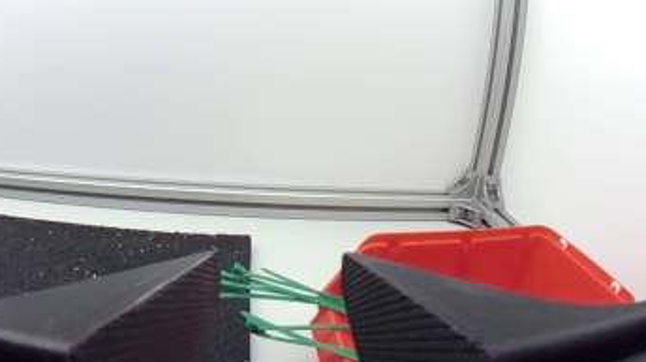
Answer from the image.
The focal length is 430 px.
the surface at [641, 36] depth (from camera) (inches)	14
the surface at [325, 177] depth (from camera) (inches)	26
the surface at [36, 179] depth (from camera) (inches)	22
